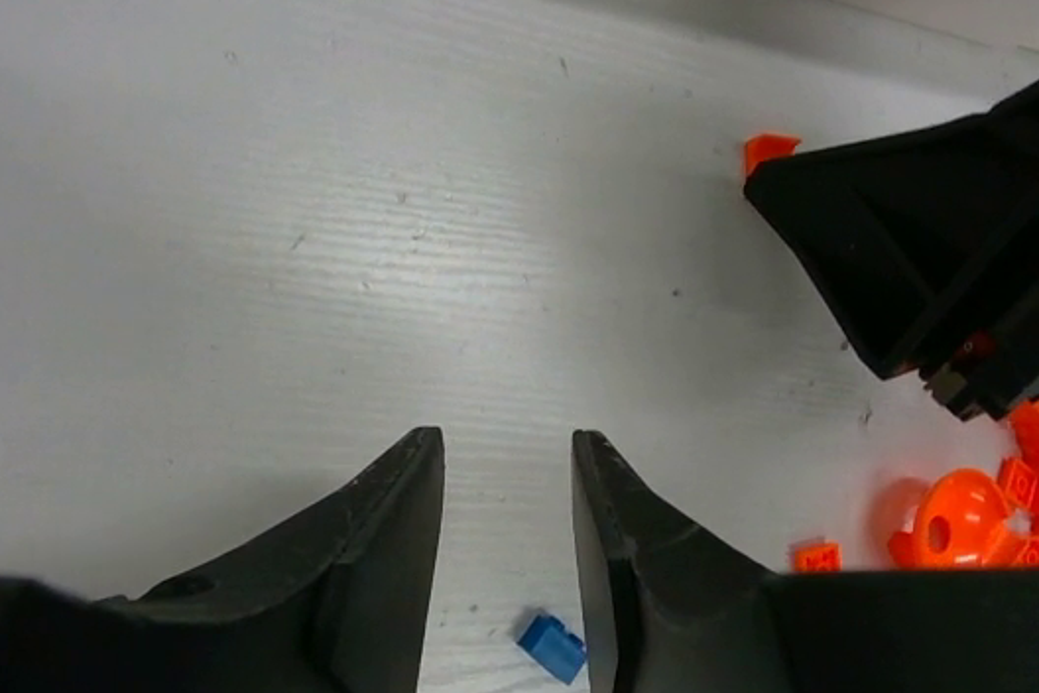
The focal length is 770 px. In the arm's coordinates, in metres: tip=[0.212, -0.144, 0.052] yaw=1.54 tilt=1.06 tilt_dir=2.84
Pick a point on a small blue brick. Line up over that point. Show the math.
Small blue brick: at (553, 646)
Going straight down, the gripper lands at: (436, 445)
Offset right in the image ~ 0.032 m
Offset up in the image ~ -0.052 m
Image right, in the arm's axes = (cos(yaw), sin(yaw)) = (cos(1.54), sin(1.54)) = (0.031, 1.000)
Image up, in the arm's axes = (-sin(yaw), cos(yaw)) = (-1.000, 0.031)
Move = offset right * image right + offset up * image up = 0.032 * (0.031, 1.000) + (-0.052) * (-1.000, 0.031) = (0.053, 0.030) m
Goal = tip + move = (0.212, -0.144) + (0.053, 0.030) = (0.265, -0.114) m
Length of the move = sqrt(0.053**2 + 0.030**2) = 0.061 m
Lined up before the move (within 0.02 m)? 0.061 >= 0.02, so no
